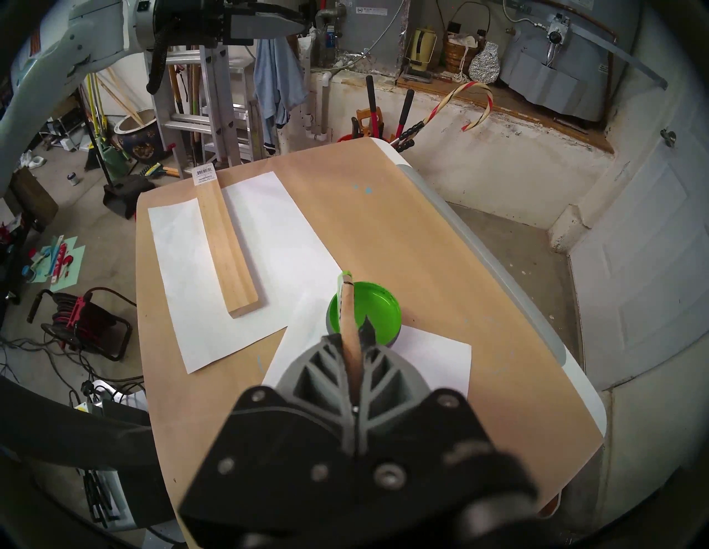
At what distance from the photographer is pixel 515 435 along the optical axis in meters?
0.26

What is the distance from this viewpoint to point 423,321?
33.0 centimetres

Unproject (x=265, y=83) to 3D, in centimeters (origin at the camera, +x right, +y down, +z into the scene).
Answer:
(-36.0, -76.6, 104.0)

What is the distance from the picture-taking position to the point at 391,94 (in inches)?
48.37

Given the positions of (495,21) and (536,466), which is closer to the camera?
(536,466)

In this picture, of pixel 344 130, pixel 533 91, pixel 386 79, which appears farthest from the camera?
pixel 344 130

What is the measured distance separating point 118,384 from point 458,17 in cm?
242.6

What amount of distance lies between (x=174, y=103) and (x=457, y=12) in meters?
1.59

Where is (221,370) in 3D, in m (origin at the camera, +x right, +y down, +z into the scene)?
(-0.143, 0.113, 0.281)

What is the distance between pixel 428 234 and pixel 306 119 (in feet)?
4.49

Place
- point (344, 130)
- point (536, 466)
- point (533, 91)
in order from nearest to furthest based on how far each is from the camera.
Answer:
point (536, 466), point (533, 91), point (344, 130)

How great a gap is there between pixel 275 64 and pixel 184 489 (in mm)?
1328

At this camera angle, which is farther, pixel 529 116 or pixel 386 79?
pixel 386 79

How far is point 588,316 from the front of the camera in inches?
43.49

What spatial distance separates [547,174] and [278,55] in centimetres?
138.8

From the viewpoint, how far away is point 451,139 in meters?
1.31

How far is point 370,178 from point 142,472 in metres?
0.81

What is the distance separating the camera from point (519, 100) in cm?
120.1

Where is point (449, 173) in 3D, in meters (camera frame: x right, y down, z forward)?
(0.552, -0.526, 1.473)

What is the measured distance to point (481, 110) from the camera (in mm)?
1150

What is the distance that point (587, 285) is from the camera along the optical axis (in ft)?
3.85

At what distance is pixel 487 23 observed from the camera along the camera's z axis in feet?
3.90

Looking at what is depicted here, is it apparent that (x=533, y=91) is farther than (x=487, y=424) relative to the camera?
Yes
